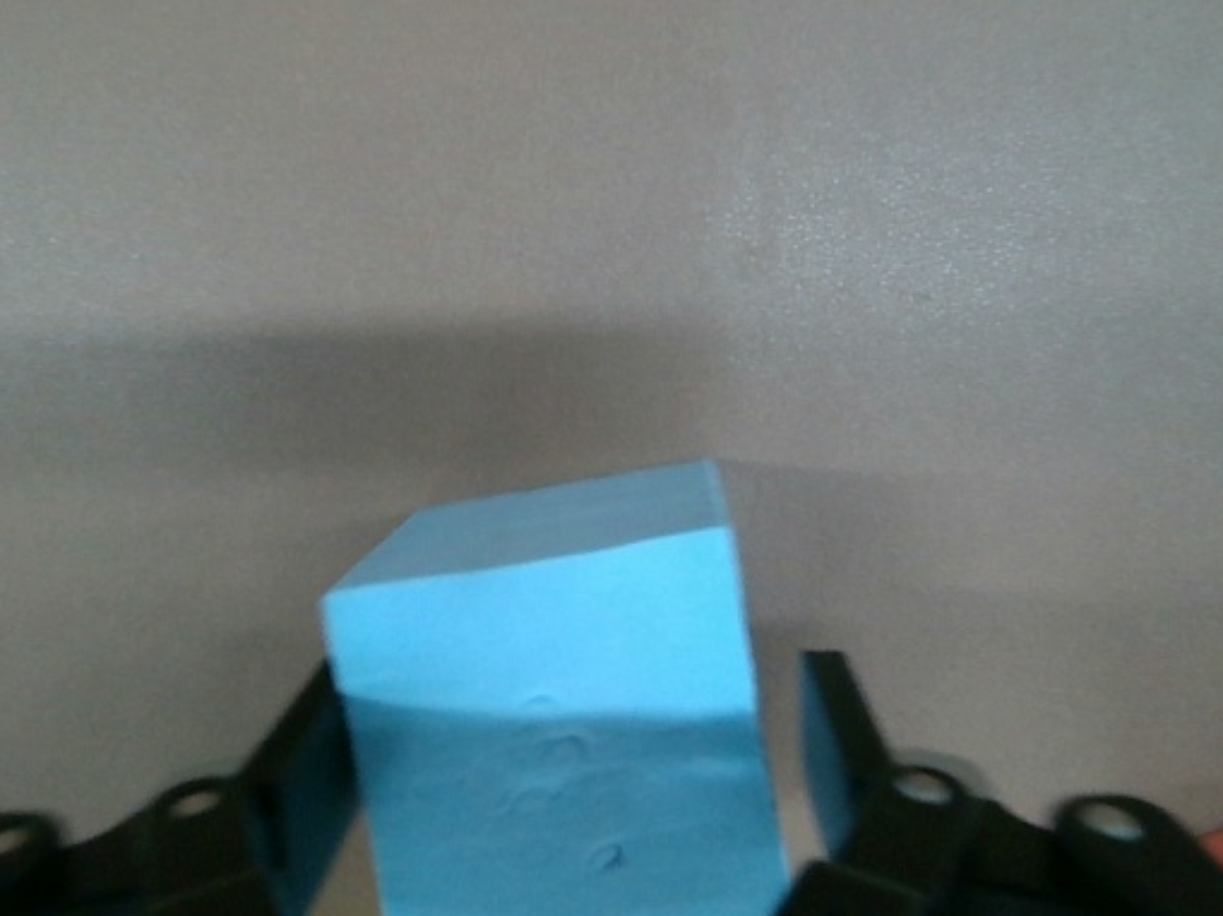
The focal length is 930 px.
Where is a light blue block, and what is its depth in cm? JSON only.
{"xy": [541, 667], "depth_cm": 13.3}
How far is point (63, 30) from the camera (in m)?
0.187
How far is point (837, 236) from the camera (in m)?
0.189
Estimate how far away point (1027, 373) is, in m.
0.190
